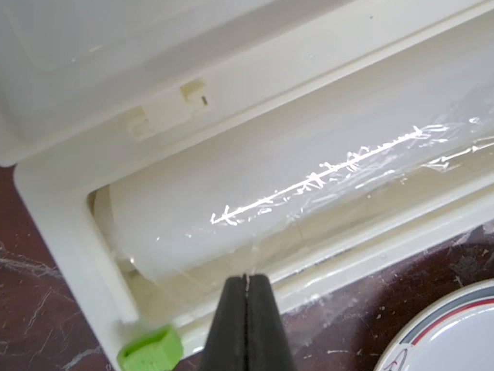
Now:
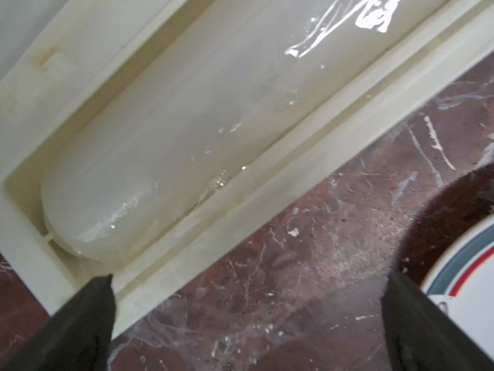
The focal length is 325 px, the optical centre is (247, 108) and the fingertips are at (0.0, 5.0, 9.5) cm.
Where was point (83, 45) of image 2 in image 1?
[225, 87]
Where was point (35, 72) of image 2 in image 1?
[181, 101]
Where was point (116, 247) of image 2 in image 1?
[181, 271]
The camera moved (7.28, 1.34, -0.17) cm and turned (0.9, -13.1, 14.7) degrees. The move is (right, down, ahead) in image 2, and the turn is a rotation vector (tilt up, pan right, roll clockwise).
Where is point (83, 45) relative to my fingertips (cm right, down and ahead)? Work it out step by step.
Same point in image 1: (225, 87)
Lens distortion: small
Without the rotation = (225, 87) rotated by (-0.9, 13.1, -14.7) degrees = (295, 89)
Shift in x = 295 − 83 = 212 px
Pixels from centre = 295 − 247 = 48 px
Depth = (focal length × move right − pixels from centre × move ahead) ÷ shift = (325 × 7.28 − 48 × (-0.17)) ÷ 212 = (2366 − (-8.16)) ÷ 212 = 2374.16 ÷ 212 = 11.2 cm
Right of the camera ≈ -5.7 cm
Down from the camera ≈ -2.0 cm
Offset = (right, down, depth) − fingertips = (-5.7, -2.0, 11.2) − (0.0, 5.0, 9.5) = (-5.7, -7.0, 1.7) cm
Between the fingers? no
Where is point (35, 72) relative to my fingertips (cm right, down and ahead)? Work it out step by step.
Same point in image 1: (181, 101)
Lens distortion: small
Without the rotation = (181, 101) rotated by (-0.9, 13.1, -14.7) degrees = (256, 113)
Shift in x = 256 − 35 = 221 px
Pixels from centre = 256 − 247 = 9 px
Depth = (focal length × move right − pixels from centre × move ahead) ÷ shift = (325 × 7.28 − 9 × (-0.17)) ÷ 221 = (2366 − (-1.53)) ÷ 221 = 2367.53 ÷ 221 = 10.7 cm
Right of the camera = (x − centre x) × depth ÷ focal length = (35 − 247) × 10.7 ÷ 325 = -7.0 cm
Down from the camera = (y − centre y) × depth ÷ focal length = (72 − 108) × 10.7 ÷ 325 = -1.2 cm
Offset = (right, down, depth) − fingertips = (-7.0, -1.2, 10.7) − (0.0, 5.0, 9.5) = (-7.0, -6.2, 1.2) cm
Between the fingers? no
